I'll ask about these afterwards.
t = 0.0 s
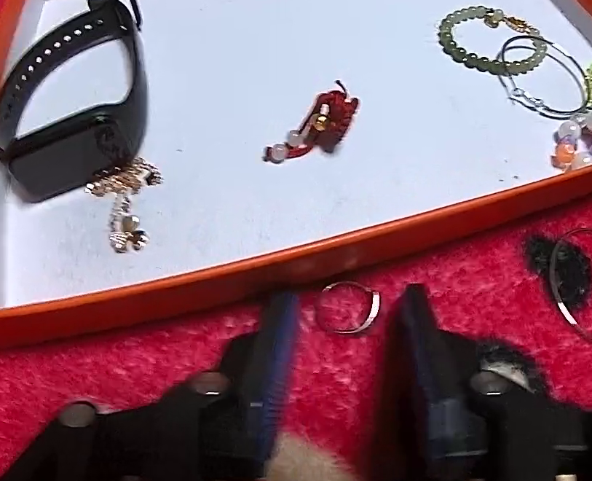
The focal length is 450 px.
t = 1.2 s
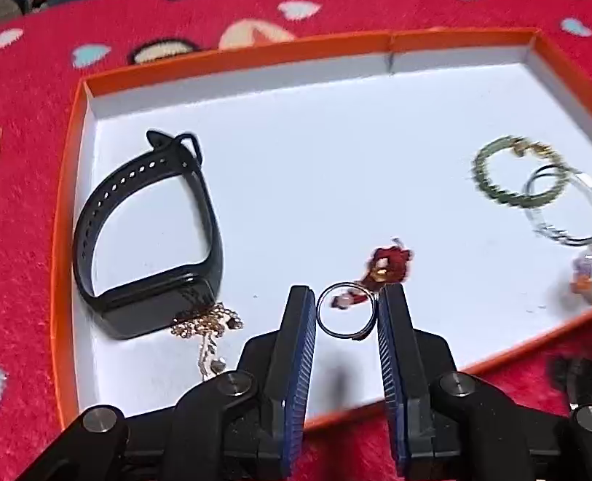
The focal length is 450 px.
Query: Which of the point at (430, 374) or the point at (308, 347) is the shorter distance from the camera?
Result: point at (430, 374)
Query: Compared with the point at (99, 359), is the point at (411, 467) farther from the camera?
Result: nope
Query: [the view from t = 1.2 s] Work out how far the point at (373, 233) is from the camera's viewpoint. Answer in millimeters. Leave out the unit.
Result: 198
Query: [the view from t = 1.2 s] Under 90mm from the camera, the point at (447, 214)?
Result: nope
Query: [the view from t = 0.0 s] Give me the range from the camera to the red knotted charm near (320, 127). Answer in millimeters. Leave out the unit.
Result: 147
